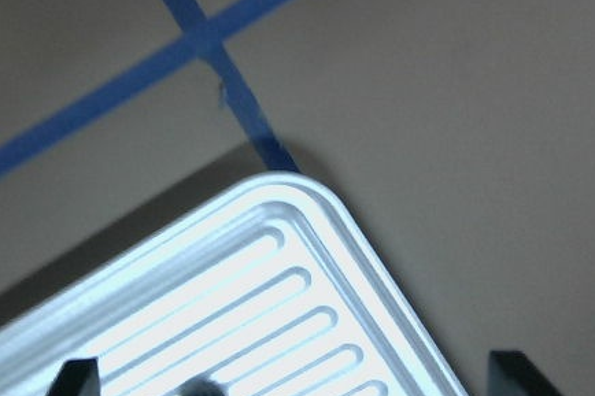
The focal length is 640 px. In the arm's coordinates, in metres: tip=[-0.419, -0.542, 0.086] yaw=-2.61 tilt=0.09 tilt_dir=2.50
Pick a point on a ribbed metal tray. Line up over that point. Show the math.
Ribbed metal tray: pixel (262, 293)
Where the gripper would land: (265, 246)
Error right in the picture ≈ -0.001 m
Error up in the picture ≈ -0.020 m
Picture right, in the arm's axes = (cos(yaw), sin(yaw)) = (cos(-2.61), sin(-2.61)) = (-0.862, -0.507)
Picture up, in the arm's axes = (-sin(yaw), cos(yaw)) = (0.507, -0.862)
Move = error right · picture right + error up · picture up = -0.001 · (-0.862, -0.507) + (-0.020) · (0.507, -0.862) = (-0.009, 0.018) m
Target = tip + move = (-0.419, -0.542) + (-0.009, 0.018) = (-0.428, -0.524) m
Length of the move = √((-0.009)² + 0.018²) = 0.02012 m
Lined up before moving (within 0.02 m)? 0.02012 ≥ 0.02, so no
